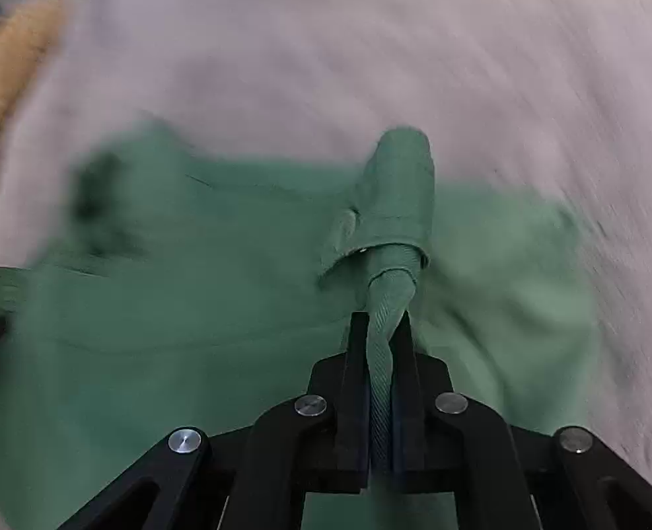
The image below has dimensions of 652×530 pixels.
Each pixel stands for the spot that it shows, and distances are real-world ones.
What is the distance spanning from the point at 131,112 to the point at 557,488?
1.059ft

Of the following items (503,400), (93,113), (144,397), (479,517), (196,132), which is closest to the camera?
(479,517)

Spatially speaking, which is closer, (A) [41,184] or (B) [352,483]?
(B) [352,483]

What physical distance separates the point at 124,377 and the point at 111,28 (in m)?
0.406

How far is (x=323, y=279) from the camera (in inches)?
5.49

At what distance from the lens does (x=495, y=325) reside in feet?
0.365

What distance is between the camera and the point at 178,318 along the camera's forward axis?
16.1cm

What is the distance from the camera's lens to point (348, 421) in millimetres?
70

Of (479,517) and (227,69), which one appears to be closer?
(479,517)

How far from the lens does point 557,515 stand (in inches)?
1.87

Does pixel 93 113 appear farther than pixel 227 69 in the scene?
Yes

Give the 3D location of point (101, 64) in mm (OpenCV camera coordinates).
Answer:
(-241, -197, 338)

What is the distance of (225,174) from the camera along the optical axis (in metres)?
0.179

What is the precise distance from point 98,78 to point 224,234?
11.72 inches

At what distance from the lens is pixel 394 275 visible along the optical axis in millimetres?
107

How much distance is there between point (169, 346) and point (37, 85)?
51.9cm

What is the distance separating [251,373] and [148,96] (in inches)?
8.93

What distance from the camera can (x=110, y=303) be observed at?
0.180 m

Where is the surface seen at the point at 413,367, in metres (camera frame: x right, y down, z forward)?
(0.018, 0.022, 0.082)

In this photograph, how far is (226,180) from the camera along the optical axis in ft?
0.583

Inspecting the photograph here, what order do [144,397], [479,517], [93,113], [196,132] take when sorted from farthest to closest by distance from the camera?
[93,113]
[196,132]
[144,397]
[479,517]

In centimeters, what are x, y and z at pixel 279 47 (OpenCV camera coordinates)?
(-2.9, -12.2, 20.7)
